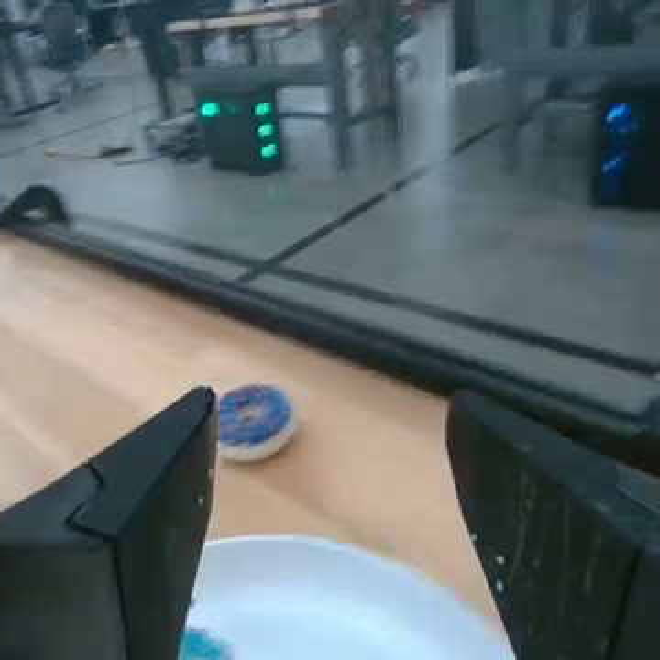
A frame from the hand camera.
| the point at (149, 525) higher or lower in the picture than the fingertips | lower |
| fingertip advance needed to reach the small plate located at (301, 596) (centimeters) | 7.3 |
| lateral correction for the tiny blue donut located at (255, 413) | left |
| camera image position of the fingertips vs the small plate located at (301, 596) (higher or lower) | higher |
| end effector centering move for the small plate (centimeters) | left 0.2, down 11.3 |
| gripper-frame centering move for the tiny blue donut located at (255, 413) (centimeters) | left 2.2, down 9.6 |
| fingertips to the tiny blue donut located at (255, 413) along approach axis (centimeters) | 18.2 |
